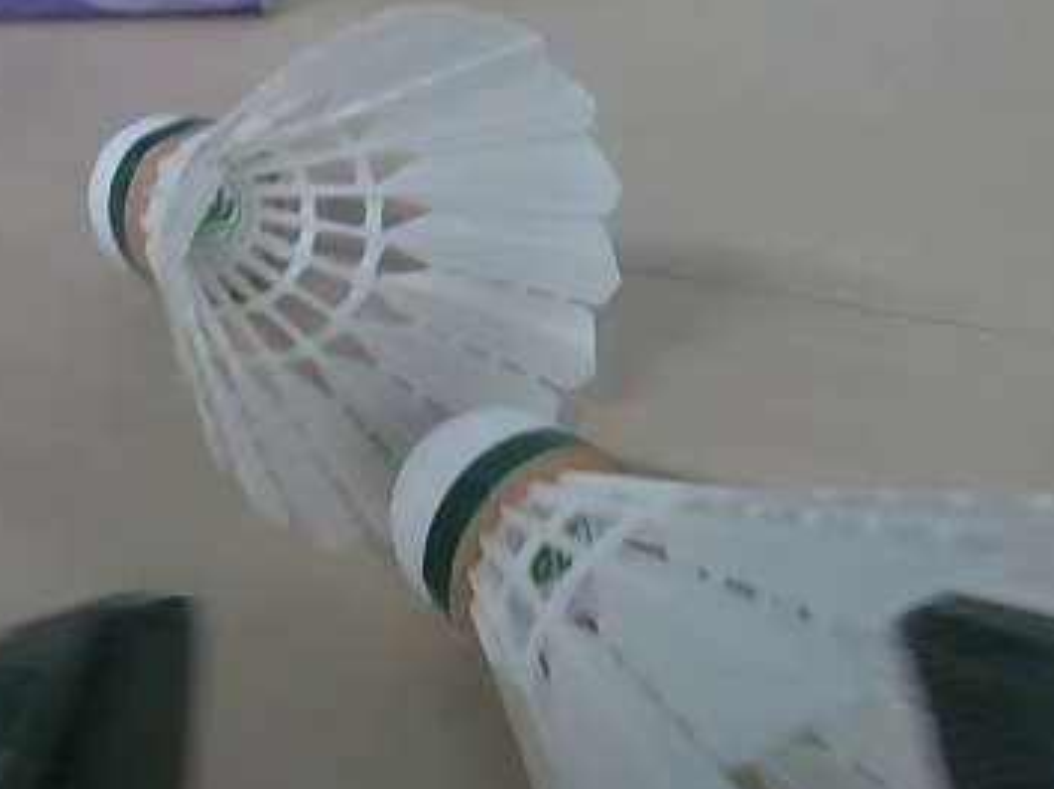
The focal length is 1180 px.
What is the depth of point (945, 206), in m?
0.19
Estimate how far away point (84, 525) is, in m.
0.15
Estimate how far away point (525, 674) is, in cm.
11.2
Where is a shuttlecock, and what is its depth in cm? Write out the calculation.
Location: (376, 248)
Opposite edges: (184, 371), (600, 151)
Size in the image = sqrt((600 - 184)^2 + (371 - 151)^2) = 471 px
Real size: about 6.3 cm
Depth = focal length * real size / size in the image = 1180 * 6.3 / 471 = 15.8 cm
